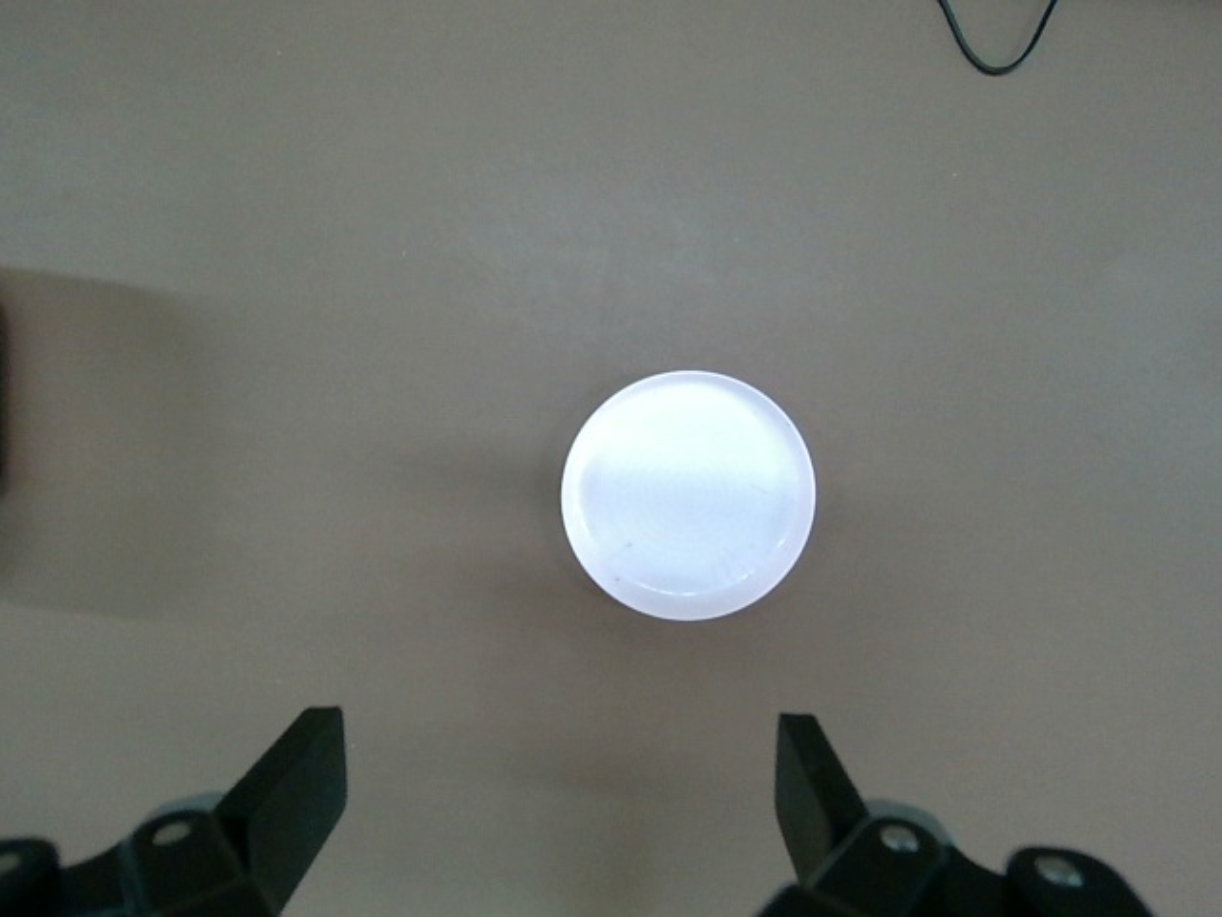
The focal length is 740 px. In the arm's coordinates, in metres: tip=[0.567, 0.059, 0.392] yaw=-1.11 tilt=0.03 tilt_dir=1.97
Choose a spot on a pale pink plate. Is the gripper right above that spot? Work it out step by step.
Pale pink plate: at (690, 493)
Where the gripper would land: (611, 483)
Gap right in the picture ≈ 0.057 m
Gap up in the picture ≈ -0.009 m
Picture right, in the arm's axes = (cos(yaw), sin(yaw)) = (cos(-1.11), sin(-1.11)) = (0.445, -0.896)
Picture up, in the arm's axes = (-sin(yaw), cos(yaw)) = (0.896, 0.445)
Move = gap right * picture right + gap up * picture up = 0.057 * (0.445, -0.896) + (-0.009) * (0.896, 0.445) = (0.017, -0.055) m
Goal = tip + move = (0.567, 0.059) + (0.017, -0.055) = (0.584, 0.004) m
Length of the move = sqrt(0.017^2 + (-0.055)^2) = 0.058 m
Lined up (within 0.02 m)? 0.058 >= 0.02, so no
